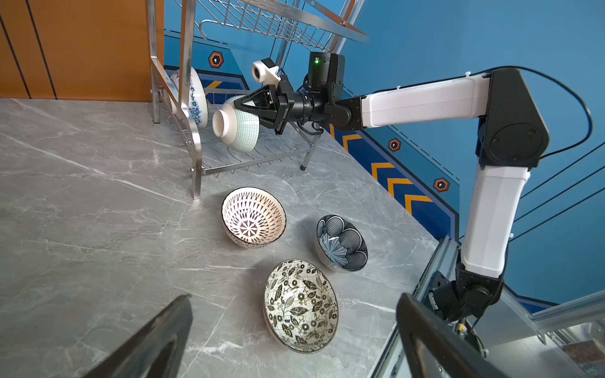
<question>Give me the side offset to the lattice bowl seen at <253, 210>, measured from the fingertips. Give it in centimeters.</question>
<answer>8 centimeters to the left</answer>
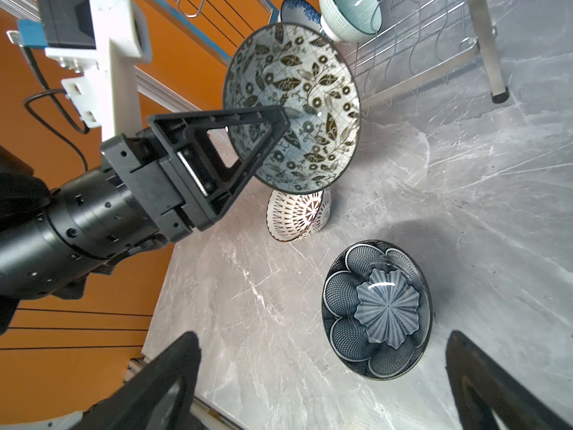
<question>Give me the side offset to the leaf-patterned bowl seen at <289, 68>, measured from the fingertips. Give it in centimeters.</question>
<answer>3 centimeters to the left</answer>
